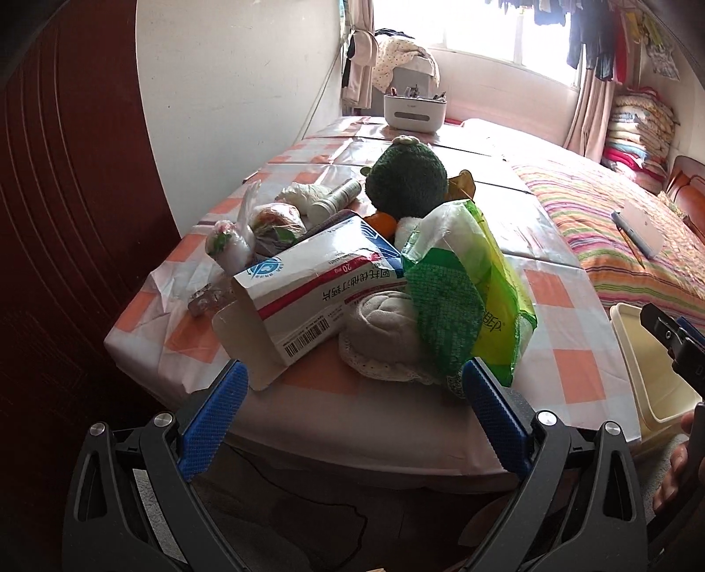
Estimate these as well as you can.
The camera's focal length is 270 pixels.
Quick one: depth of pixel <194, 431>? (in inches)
2.5 in
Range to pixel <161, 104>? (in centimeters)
34.8 cm
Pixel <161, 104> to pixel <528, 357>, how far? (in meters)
0.709 m
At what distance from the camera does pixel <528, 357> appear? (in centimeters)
18.8 cm
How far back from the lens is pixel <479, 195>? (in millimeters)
410 mm
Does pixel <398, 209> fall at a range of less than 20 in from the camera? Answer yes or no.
yes
